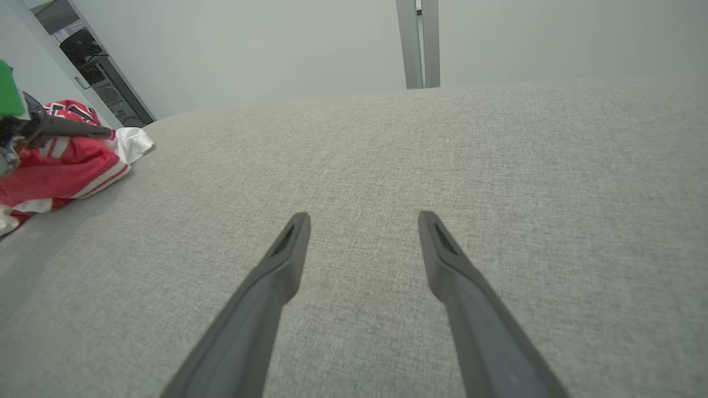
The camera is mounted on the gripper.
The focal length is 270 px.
The distance separating the surface at (271,72) and the metal post near (417,43) is roughly 0.40 metres.
Measured from the camera, the metal post near (417,43) is 0.57 metres away.
From the lens, the surface at (486,113) is about 0.23 metres away.
Seen from the camera, the surface at (438,228) lies at a depth of 0.10 metres.
Of the surface at (255,141) and the surface at (184,245), the one farther from the camera is the surface at (255,141).
